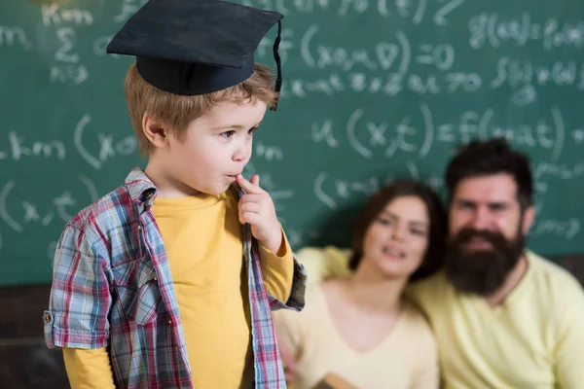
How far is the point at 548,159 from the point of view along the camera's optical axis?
2338 millimetres

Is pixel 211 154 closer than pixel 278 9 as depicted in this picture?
Yes

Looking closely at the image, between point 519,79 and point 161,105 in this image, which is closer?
point 161,105

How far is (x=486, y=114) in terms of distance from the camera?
2.26 m

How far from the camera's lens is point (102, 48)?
6.47ft

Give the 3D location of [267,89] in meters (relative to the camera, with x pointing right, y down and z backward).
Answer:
(-0.04, -0.17, -1.04)

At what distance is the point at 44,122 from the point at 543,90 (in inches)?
67.5

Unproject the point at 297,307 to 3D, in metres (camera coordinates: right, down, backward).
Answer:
(0.01, 0.22, -1.24)

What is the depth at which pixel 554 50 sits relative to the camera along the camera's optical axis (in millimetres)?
2256

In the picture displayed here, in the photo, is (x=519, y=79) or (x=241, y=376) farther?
(x=519, y=79)

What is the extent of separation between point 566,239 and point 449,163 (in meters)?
0.64

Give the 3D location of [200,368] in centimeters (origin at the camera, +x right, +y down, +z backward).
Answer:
(-16, 30, -111)

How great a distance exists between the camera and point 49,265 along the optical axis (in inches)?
82.0

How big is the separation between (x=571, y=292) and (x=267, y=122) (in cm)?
112

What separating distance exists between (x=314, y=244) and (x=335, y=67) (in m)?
0.63

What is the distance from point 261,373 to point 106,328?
29 cm

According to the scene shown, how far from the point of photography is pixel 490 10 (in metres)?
2.18

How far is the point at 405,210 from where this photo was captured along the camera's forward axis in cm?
204

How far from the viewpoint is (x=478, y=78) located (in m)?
2.23

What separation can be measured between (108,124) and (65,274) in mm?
1054

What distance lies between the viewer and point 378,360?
200 centimetres
